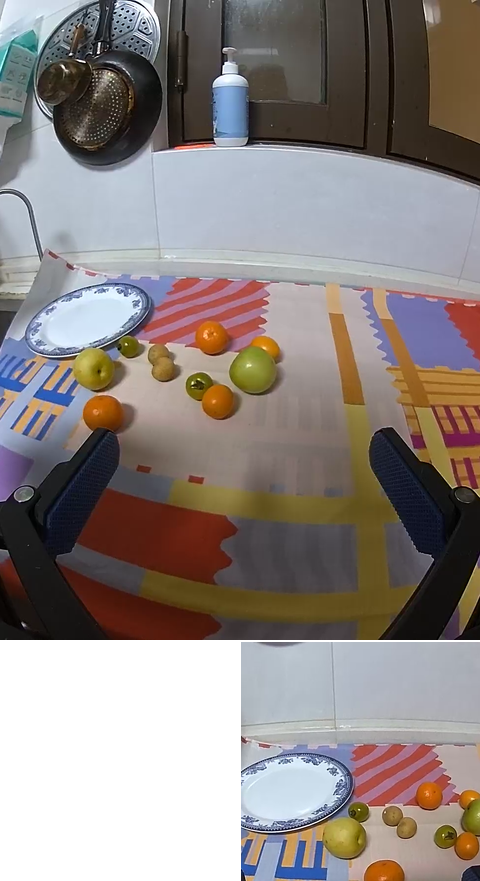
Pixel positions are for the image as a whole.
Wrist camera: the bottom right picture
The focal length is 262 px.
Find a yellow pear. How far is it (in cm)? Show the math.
Pixel: (344, 838)
Opposite edges: (322, 838), (366, 838)
Span in pixels = 366 - 322 = 44 px
Physical span ≈ 5.1 cm
Distance = focal length · physical span / span in pixels = 262 · 5.1 / 44 = 30.4 cm
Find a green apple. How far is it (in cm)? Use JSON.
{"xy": [479, 817], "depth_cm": 31.6}
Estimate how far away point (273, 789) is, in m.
0.43
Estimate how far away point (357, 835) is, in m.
0.30
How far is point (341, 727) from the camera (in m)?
0.54
